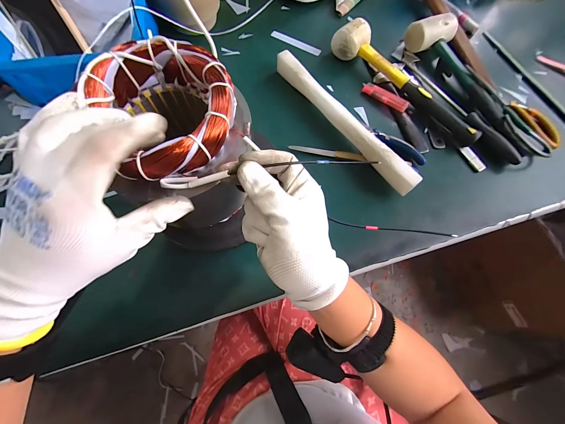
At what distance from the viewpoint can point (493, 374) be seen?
40.84 inches

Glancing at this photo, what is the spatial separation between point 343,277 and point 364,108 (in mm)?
326

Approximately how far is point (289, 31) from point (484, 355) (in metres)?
1.304

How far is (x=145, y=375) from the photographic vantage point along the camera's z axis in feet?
3.129

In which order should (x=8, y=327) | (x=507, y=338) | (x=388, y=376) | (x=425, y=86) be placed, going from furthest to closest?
(x=507, y=338) → (x=425, y=86) → (x=388, y=376) → (x=8, y=327)

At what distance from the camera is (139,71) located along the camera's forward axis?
0.776 feet

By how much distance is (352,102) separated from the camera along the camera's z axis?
17.05 inches

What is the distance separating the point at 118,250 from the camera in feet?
0.610

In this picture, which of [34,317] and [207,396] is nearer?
[34,317]

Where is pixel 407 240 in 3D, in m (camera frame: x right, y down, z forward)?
(0.175, 0.039, 0.359)

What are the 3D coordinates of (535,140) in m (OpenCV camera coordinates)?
(0.395, -0.112, 0.402)

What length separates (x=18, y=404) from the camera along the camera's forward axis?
7.72 inches

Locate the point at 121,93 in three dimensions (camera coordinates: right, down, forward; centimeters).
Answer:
(-14.8, -10.9, 23.7)

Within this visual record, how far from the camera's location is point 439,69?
1.541ft

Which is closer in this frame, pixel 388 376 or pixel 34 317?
pixel 34 317

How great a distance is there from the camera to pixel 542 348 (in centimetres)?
98.7

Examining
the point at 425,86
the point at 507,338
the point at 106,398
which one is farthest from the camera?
the point at 507,338

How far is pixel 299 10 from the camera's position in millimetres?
503

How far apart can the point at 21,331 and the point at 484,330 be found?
4.634ft

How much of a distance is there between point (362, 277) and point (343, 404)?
0.767 metres

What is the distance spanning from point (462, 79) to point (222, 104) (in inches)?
17.63

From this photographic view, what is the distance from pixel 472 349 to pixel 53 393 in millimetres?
1547

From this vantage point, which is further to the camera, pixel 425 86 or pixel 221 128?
pixel 425 86
